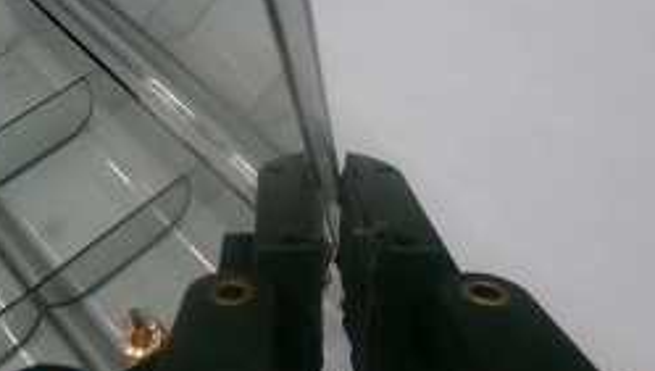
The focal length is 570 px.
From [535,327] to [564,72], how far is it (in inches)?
8.72

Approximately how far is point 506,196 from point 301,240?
0.532 feet

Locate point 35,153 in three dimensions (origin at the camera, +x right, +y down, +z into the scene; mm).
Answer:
(-113, -12, 209)

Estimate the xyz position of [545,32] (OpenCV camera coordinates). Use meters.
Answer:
(0.100, -0.071, 0.276)

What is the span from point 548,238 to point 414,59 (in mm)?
95

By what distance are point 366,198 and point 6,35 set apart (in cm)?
21.5

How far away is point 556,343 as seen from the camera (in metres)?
0.07

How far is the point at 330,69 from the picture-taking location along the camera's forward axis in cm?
25.1

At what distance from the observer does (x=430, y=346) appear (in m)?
0.08

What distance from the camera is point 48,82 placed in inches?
8.99

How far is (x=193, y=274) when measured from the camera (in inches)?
7.54

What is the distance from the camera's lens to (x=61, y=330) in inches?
6.95

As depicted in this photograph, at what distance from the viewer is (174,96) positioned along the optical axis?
0.579 feet

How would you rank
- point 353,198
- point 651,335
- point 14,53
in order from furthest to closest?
point 14,53, point 651,335, point 353,198

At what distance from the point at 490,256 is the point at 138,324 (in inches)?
4.89

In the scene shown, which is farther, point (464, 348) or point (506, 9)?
point (506, 9)

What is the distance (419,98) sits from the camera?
0.810 ft

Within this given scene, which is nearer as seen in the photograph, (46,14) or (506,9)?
(46,14)

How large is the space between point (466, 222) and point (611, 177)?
0.07 m

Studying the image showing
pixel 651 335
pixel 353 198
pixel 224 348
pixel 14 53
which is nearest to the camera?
pixel 224 348

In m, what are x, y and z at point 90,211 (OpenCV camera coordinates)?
(-0.086, 0.010, 0.200)

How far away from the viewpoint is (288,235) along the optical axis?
0.08 m

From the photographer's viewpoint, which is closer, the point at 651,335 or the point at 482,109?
the point at 651,335
